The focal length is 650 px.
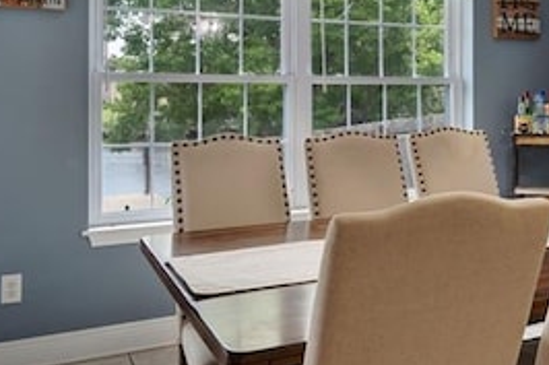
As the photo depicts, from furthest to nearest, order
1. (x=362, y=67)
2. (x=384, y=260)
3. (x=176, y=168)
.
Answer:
1. (x=362, y=67)
2. (x=176, y=168)
3. (x=384, y=260)

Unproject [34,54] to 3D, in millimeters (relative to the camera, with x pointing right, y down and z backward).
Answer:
(-1049, -579, -3054)

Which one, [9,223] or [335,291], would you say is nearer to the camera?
[335,291]

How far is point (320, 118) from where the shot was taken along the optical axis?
11.8 feet

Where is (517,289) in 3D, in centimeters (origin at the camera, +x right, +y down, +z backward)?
(46, 20, -120)

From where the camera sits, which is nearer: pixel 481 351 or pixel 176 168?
pixel 481 351

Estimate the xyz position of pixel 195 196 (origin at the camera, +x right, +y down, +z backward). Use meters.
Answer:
(-0.28, 0.05, -2.51)

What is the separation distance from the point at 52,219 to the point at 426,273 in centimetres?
241

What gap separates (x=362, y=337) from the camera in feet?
3.63

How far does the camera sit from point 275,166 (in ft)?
8.76

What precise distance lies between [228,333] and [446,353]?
1.55ft

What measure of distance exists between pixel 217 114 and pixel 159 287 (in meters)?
0.90

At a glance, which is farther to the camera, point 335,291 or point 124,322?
point 124,322

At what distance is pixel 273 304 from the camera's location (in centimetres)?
160

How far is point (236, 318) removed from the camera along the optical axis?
1514 millimetres

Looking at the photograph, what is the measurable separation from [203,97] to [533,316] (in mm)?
2218

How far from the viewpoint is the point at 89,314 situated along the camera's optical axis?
10.7 feet

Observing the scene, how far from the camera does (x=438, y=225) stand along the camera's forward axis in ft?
3.54

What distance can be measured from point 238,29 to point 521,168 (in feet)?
6.40

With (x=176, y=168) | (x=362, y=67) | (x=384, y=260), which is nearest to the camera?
(x=384, y=260)

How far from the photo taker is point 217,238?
2.28m

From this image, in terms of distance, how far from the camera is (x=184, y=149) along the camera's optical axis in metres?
2.54

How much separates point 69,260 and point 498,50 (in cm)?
267
